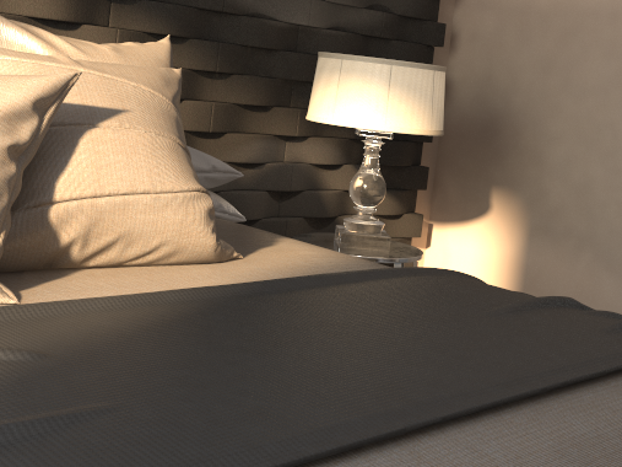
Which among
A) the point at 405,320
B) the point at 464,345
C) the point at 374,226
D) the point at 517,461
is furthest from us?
the point at 374,226

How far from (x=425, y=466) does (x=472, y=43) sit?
3359 mm

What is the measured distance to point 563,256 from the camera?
4203 millimetres

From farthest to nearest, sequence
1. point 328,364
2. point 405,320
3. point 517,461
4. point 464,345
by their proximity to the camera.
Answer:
point 405,320 → point 464,345 → point 328,364 → point 517,461

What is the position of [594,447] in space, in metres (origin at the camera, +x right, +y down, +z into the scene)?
(0.40, 0.30, 1.52)

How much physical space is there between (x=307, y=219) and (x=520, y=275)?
94cm

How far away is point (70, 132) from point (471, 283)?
0.89 meters

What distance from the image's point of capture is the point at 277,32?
372cm

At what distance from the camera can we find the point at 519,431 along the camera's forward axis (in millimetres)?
1500

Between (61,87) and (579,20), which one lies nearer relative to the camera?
(61,87)

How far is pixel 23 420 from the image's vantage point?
4.08 feet

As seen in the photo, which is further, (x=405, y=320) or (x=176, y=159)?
(x=176, y=159)

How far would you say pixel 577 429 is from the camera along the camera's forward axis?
1555 mm

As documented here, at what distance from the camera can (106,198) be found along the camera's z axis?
81.5 inches

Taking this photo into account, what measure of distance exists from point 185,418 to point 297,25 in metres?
2.70

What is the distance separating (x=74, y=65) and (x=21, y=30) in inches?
12.7

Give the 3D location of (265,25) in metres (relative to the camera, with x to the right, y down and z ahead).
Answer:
(-0.15, -0.71, 3.67)

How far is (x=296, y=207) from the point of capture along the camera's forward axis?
13.1 ft

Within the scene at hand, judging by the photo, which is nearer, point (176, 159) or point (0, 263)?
point (0, 263)

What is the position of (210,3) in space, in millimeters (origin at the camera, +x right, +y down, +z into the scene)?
(-325, -746, 3492)

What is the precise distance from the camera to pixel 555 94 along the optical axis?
13.8 feet

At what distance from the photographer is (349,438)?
134 centimetres

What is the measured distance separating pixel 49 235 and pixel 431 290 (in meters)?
0.73
